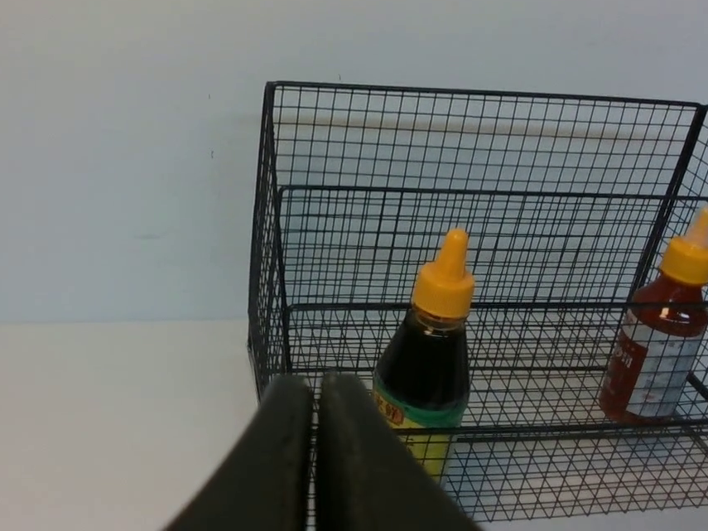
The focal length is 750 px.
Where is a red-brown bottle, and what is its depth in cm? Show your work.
Location: (662, 326)
Endpoints: (628, 423), (707, 205)
Apparent span = sqrt((707 - 628)**2 + (423 - 205)**2) = 232 px
Actual span ~ 16.8 cm
Depth = focal length * actual span / apparent span = 750 * 16.8 / 232 = 54.3 cm
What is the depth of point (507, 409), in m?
0.62
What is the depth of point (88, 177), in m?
0.60
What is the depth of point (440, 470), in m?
0.44
